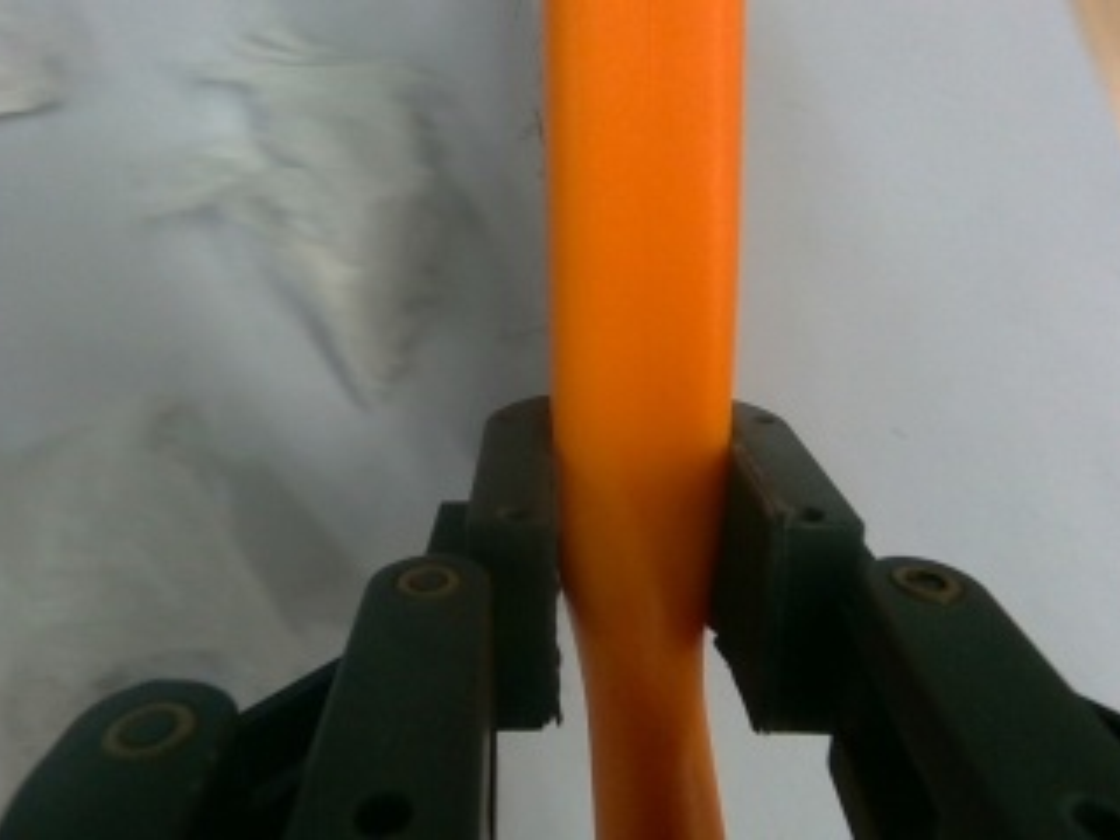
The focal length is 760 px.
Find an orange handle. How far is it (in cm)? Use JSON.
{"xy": [642, 54], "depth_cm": 7.8}
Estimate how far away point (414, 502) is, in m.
0.15
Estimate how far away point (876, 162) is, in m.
0.18
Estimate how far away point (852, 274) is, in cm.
17.5
